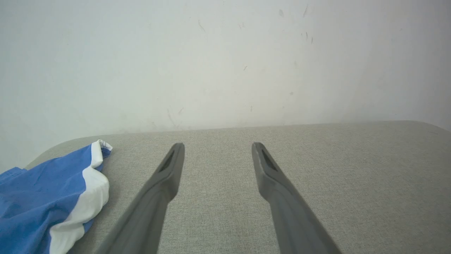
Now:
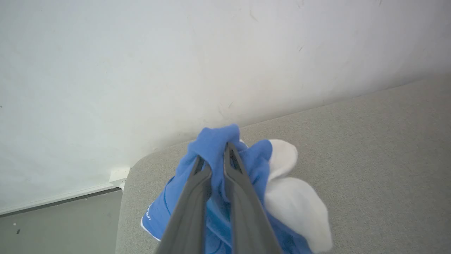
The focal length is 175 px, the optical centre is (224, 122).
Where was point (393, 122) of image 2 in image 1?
[313, 129]
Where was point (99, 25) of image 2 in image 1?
[55, 15]
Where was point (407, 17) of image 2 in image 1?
[312, 43]
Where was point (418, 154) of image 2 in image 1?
[332, 149]
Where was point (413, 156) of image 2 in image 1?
[326, 150]
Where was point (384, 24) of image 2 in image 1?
[294, 48]
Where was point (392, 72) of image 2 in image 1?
[317, 97]
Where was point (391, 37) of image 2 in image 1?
[304, 61]
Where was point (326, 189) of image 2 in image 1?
[227, 169]
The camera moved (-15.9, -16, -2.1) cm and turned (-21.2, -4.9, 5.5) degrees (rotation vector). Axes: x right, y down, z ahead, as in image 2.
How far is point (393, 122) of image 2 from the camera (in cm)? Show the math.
Match in image 1: (313, 129)
Lens distortion: too large to triangulate
Depth by eye ≈ 40.7 cm
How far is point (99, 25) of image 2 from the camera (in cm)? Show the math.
Match in image 1: (55, 15)
Lens distortion: too large to triangulate
Depth by eye ≈ 33.3 cm
